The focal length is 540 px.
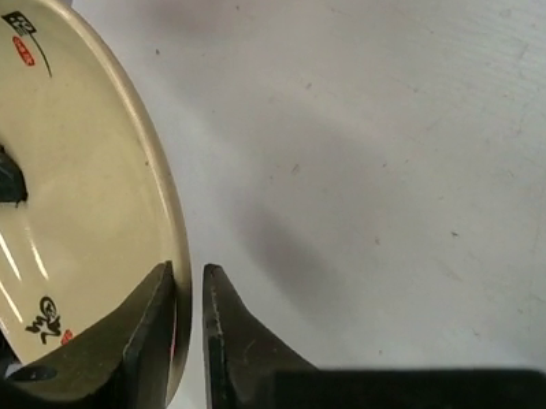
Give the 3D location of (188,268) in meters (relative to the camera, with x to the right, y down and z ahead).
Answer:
(-0.022, 0.017, 0.139)

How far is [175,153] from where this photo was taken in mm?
391

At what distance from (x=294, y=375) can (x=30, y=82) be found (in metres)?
0.180

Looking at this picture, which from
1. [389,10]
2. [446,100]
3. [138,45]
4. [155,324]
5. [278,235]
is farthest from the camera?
[138,45]

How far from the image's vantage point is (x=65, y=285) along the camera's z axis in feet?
0.676

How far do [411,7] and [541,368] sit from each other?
0.156 metres

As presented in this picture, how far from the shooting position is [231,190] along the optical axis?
334mm

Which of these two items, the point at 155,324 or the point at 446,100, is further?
the point at 446,100

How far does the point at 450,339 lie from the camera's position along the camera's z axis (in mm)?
216

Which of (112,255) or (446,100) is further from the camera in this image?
(446,100)

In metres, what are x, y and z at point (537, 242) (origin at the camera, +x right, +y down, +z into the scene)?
(0.091, 0.013, 0.196)

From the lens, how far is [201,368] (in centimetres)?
34.0

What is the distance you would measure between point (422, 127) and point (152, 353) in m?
0.172

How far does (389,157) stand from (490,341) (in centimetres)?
8.8

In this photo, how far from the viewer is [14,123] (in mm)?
198

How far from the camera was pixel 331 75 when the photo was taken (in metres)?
0.279

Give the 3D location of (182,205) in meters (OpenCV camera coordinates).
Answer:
(-0.065, 0.001, 0.377)

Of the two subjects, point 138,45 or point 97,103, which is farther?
point 138,45

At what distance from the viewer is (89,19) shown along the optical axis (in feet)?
1.844

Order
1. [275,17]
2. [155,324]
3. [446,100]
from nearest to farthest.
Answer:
[155,324], [446,100], [275,17]

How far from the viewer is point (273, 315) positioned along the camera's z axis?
0.966 feet

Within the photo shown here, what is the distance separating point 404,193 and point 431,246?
27mm

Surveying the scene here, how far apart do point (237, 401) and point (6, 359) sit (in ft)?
1.472
